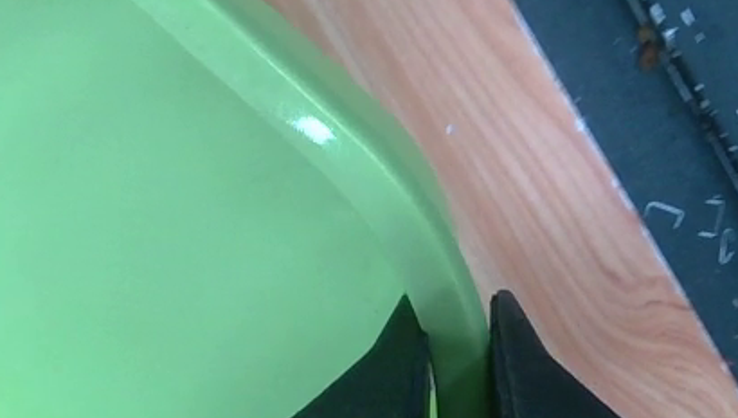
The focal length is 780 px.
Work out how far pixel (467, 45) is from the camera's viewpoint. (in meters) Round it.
It's about 0.25 m away.

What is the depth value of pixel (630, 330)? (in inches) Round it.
About 10 in from the camera.

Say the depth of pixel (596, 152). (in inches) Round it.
Roughly 10 in from the viewpoint.

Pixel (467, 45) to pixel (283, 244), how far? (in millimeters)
It comes to 117 mm.

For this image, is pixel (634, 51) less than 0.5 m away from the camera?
Yes

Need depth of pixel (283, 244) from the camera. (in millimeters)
I'd estimate 162 mm.

